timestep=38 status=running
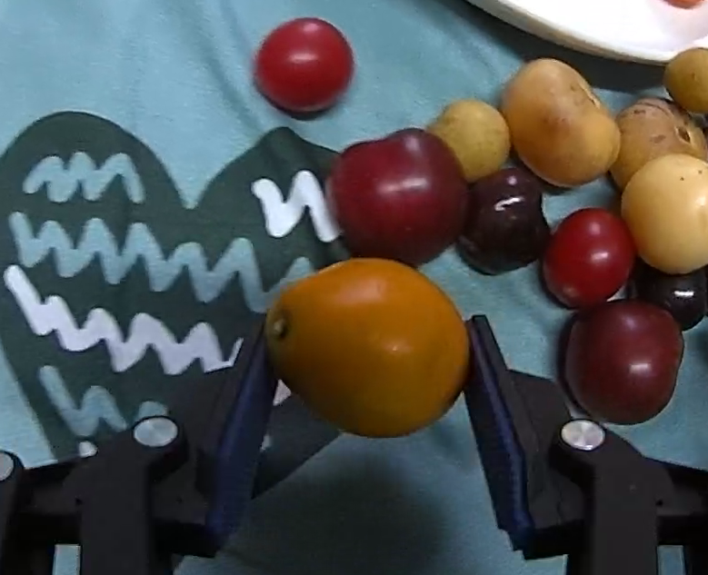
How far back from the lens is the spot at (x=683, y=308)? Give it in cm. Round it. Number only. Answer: 17
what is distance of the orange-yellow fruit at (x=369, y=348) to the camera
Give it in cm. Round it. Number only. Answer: 10
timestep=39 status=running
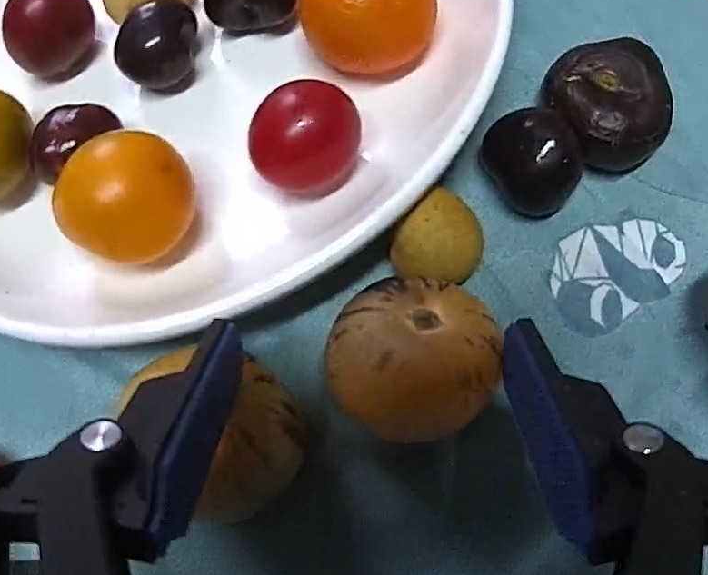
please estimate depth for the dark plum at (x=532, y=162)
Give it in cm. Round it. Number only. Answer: 15
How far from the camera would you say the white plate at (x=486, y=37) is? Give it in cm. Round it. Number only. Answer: 15
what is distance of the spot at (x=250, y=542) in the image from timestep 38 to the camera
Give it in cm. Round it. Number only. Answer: 15
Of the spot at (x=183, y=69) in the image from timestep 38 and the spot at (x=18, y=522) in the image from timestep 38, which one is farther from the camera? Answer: spot at (x=183, y=69) in the image from timestep 38
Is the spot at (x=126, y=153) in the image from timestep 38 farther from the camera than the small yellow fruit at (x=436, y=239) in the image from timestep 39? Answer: Yes.
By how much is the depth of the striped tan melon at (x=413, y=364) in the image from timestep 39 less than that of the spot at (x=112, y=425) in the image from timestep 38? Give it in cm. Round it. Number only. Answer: 3
